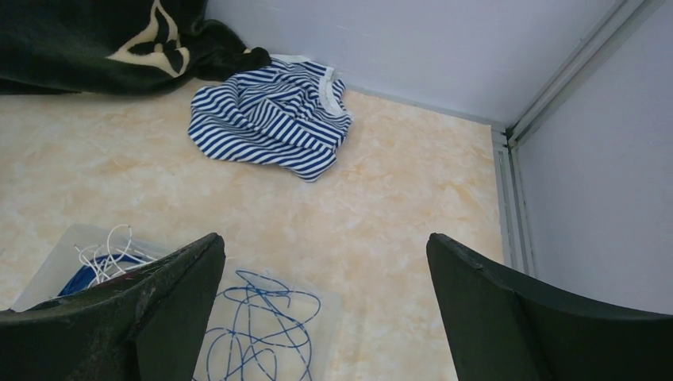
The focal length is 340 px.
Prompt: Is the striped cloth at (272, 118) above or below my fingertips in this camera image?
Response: above

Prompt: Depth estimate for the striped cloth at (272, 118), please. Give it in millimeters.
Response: 473 mm

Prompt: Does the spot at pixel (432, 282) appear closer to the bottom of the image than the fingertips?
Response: yes

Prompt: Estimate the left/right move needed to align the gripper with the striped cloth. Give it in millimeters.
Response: left by 84 mm

